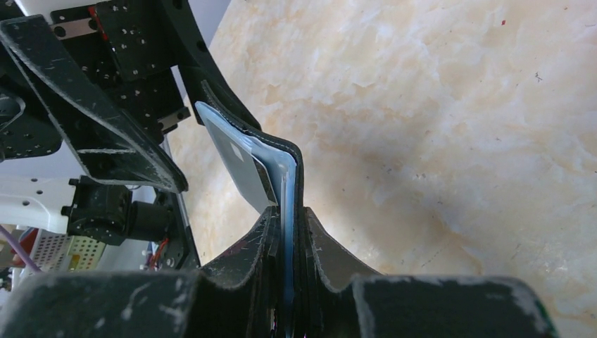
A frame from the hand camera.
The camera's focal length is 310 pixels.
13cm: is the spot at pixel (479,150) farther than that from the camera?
yes
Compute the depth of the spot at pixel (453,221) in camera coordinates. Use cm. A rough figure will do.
I'd say 19cm.
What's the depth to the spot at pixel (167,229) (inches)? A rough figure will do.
Somewhere near 20in.
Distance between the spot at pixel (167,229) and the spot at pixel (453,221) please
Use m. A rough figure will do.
Looks like 0.45m.
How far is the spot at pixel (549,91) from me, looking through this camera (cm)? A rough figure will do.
17cm or so.
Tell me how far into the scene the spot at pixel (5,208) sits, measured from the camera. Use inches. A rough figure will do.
Maybe 15in.
